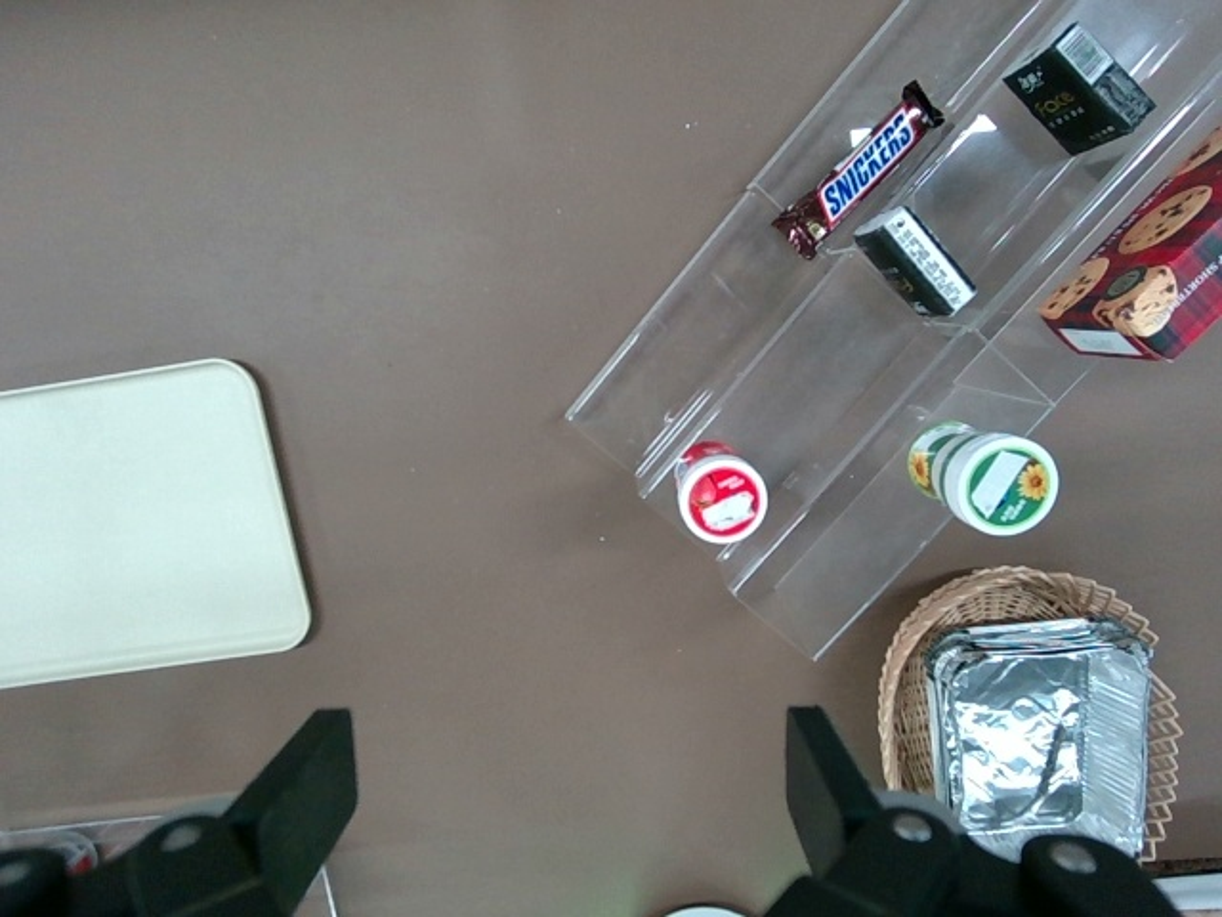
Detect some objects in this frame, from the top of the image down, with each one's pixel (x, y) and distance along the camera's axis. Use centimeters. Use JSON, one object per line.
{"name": "chocolate bar", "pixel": [808, 220], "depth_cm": 50.5}
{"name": "small black box", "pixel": [909, 258], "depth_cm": 43.1}
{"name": "clear plastic tray", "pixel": [816, 373], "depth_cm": 60.8}
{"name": "white green plastic bottle", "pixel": [995, 484], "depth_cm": 38.8}
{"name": "wicker basket", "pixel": [1009, 595], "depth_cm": 62.8}

